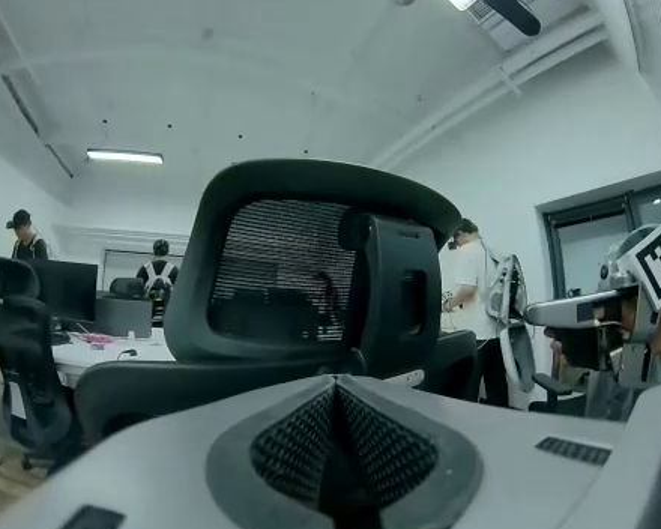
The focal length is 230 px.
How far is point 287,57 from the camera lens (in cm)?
194.2

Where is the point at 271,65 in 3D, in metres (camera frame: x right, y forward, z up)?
(-0.671, 2.021, 2.232)

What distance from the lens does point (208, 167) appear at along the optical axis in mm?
3786

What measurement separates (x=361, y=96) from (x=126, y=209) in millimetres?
4314

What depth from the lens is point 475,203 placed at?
205.4cm

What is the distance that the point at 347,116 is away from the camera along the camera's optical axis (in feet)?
9.188

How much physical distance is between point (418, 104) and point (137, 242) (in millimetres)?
4976

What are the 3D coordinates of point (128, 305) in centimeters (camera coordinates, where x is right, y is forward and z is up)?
(-131.6, 118.5, -26.8)

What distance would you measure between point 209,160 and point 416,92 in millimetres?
3485

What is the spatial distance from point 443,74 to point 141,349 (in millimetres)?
3635

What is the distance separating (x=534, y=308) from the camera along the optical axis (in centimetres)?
20.0

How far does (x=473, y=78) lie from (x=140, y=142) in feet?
16.025

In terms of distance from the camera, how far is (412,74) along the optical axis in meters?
2.060

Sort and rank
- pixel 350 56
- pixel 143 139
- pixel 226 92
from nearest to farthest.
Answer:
pixel 350 56
pixel 226 92
pixel 143 139

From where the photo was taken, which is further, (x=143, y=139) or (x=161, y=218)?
(x=161, y=218)

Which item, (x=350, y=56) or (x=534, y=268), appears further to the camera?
(x=350, y=56)

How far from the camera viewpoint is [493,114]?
5.932 ft

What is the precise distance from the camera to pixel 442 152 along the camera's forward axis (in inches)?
96.16

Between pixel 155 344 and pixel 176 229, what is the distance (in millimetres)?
3336

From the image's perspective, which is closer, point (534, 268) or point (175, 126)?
point (534, 268)

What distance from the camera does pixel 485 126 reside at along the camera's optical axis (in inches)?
75.06

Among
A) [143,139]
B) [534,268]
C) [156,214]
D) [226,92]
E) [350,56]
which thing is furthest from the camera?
[156,214]

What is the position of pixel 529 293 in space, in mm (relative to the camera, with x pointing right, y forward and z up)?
(1651, 1514, -244)
